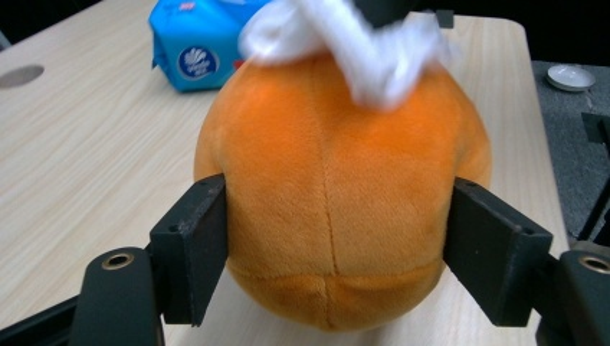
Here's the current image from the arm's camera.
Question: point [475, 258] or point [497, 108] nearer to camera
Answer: point [475, 258]

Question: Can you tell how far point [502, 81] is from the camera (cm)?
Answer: approx. 28.1 cm

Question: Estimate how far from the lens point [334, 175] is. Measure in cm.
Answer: approx. 7.5 cm

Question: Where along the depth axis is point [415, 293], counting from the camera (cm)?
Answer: approx. 8.2 cm

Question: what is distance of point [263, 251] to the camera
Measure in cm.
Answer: approx. 8.2 cm

